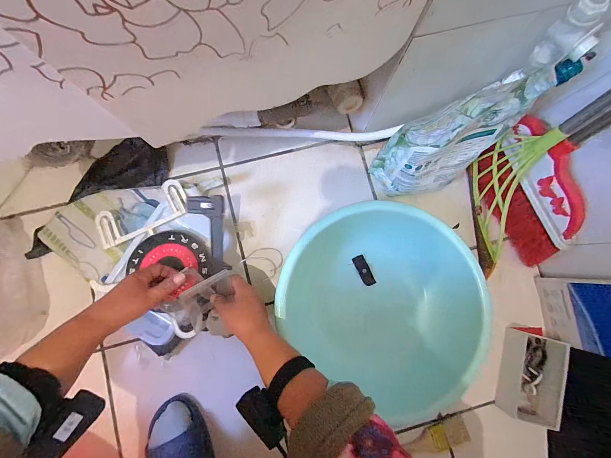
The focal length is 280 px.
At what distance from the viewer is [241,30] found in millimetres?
190

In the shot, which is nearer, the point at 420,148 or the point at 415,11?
the point at 415,11

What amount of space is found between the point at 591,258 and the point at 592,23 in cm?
50.1

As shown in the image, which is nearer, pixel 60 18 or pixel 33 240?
pixel 60 18

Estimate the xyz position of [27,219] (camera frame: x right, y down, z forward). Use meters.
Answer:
(-0.584, -0.020, 0.583)

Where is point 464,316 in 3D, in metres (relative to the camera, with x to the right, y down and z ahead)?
(0.296, 0.163, 0.517)

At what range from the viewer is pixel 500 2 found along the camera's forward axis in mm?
371

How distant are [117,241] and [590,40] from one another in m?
0.765

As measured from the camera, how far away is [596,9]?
0.301 m

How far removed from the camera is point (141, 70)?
19.0cm

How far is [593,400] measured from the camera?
52.3 centimetres

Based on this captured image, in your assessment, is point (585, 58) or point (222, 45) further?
point (585, 58)

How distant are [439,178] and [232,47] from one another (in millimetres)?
465

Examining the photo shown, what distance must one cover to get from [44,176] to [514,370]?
106.2 centimetres

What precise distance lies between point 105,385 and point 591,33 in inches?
36.24

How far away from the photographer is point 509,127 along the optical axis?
45.2 centimetres

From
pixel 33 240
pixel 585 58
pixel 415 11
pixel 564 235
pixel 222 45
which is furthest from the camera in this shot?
pixel 33 240

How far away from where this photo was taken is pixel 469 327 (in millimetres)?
513

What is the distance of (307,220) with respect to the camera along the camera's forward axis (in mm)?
606

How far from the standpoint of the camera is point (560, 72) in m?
0.368

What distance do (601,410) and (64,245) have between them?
3.505 feet

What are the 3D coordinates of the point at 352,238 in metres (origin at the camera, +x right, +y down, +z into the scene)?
(0.101, 0.021, 0.592)

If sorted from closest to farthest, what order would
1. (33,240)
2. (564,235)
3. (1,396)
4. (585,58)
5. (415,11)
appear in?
(415,11) → (1,396) → (585,58) → (564,235) → (33,240)
